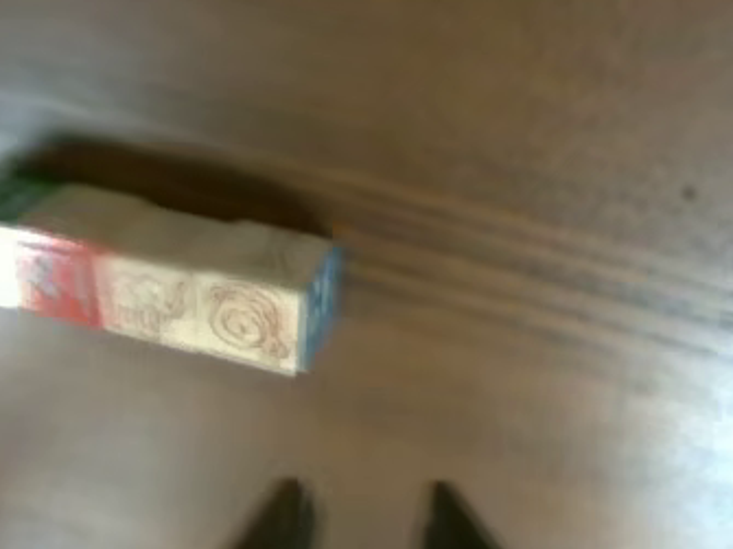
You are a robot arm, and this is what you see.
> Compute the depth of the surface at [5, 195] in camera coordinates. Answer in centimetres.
Its depth is about 21.8 cm.
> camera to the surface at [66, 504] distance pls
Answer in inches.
12.8 in from the camera.
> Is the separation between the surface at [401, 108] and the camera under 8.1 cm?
no
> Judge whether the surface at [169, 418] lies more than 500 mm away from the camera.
no
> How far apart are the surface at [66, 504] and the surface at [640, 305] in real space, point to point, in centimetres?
About 26.7 cm, straight-line.
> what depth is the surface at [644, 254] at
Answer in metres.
Roughly 0.190 m from the viewpoint.
